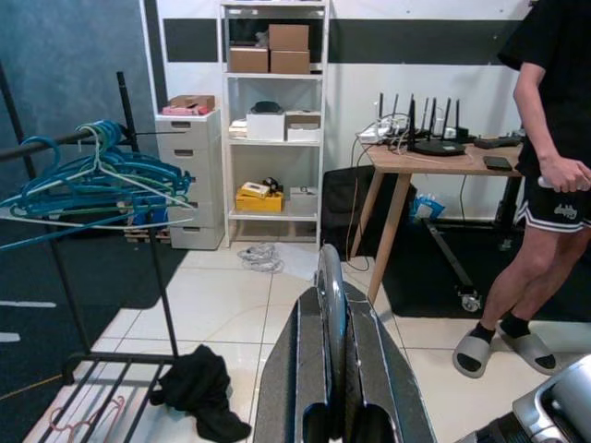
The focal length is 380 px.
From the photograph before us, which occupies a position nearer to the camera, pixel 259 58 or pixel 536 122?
pixel 536 122

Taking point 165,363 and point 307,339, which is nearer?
point 307,339

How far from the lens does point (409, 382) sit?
7.4 centimetres

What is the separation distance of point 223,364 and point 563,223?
113.1 cm

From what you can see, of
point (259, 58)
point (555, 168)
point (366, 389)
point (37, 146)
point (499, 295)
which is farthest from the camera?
point (259, 58)

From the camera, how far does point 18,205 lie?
0.71 meters

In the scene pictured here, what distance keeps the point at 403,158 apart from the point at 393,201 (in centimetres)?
15.8

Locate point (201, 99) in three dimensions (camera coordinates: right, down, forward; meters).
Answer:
(-0.494, -0.619, 1.887)

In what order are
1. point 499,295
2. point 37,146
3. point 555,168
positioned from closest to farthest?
point 37,146
point 555,168
point 499,295

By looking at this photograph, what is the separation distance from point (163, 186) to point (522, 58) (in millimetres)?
1016

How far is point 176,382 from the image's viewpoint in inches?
44.00

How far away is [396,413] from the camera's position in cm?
6.7

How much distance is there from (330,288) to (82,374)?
4.682 ft

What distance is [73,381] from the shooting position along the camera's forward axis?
1190mm

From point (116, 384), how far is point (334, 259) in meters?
1.20

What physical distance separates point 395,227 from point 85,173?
999mm

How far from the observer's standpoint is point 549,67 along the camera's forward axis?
103.7 cm

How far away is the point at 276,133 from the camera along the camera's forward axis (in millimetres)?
1885

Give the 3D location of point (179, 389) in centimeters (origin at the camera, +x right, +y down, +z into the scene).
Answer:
(-35.7, 49.7, 111.0)

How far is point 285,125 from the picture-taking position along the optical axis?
189.8cm

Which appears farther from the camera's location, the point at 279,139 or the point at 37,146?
the point at 279,139

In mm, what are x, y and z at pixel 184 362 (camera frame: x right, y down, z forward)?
(-356, 434, 1153)

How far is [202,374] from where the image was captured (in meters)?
1.15
